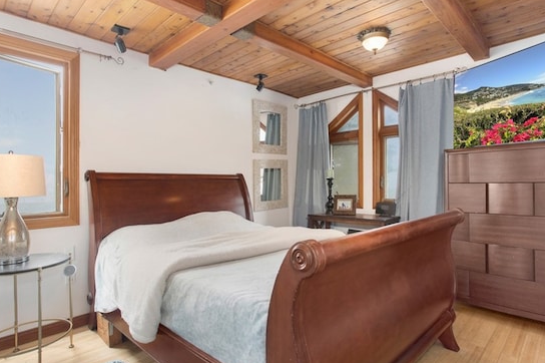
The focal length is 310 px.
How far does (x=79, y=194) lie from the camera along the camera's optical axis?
2.79m

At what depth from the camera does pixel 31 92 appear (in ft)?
8.69

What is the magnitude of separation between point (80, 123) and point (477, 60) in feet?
12.8

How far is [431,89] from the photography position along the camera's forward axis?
341cm

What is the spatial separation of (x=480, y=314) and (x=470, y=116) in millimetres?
1875

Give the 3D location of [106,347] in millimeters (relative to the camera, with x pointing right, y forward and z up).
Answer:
(-1266, 2433, -1263)

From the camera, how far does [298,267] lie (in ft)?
3.58

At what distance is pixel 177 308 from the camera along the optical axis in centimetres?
171

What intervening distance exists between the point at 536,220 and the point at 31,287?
4063mm

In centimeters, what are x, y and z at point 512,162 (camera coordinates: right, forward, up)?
(200, 260, 16)

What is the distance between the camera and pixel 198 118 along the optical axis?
12.1ft

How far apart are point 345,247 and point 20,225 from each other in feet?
7.31

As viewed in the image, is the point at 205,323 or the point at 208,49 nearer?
the point at 205,323

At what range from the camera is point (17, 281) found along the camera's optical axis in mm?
2460

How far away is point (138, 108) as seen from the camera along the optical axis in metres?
3.16

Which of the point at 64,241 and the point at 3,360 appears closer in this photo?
the point at 3,360

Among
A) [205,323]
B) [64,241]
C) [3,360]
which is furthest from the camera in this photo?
[64,241]

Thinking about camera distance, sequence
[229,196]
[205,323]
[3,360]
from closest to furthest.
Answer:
[205,323] < [3,360] < [229,196]

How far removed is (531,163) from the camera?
2.50m

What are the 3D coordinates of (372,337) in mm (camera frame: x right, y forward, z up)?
(454, 1445, -707)

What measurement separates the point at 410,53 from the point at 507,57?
0.85 metres

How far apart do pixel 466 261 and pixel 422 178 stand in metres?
0.96

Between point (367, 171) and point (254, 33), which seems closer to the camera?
point (254, 33)
